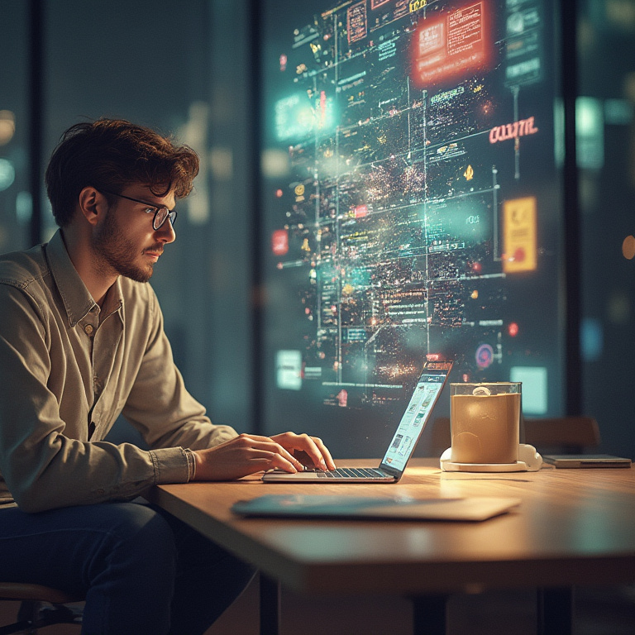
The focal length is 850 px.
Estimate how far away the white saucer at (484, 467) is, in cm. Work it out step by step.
Opposite edges: (440, 465), (527, 467)
True size ≈ 16.9 cm
Size in pixels = √((527 - 440)² + (467 - 465)²) = 87 px
Depth = focal length · true size / size in pixels = 850 · 16.9 / 87 = 165.1 cm
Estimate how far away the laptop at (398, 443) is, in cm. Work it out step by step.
Opposite edges: (273, 482), (450, 361)
True size ≈ 39.0 cm
Size in pixels = √((450 - 273)² + (482 - 361)²) = 214 px
Depth = focal length · true size / size in pixels = 850 · 39.0 / 214 = 154.9 cm
